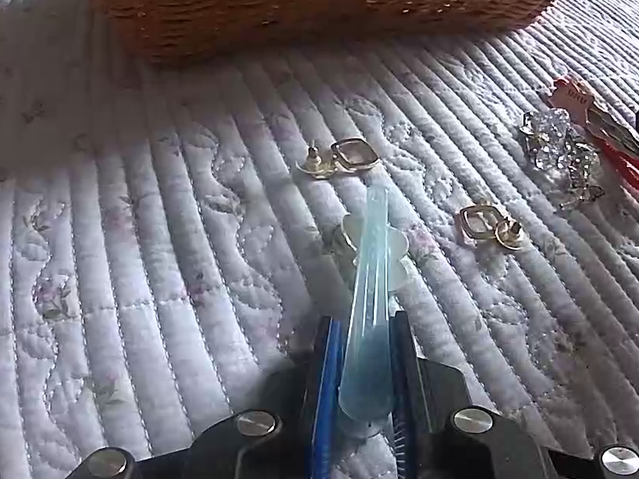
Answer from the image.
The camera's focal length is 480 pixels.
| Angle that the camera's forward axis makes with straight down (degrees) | 38 |
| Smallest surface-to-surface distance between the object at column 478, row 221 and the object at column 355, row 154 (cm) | 3.4 |
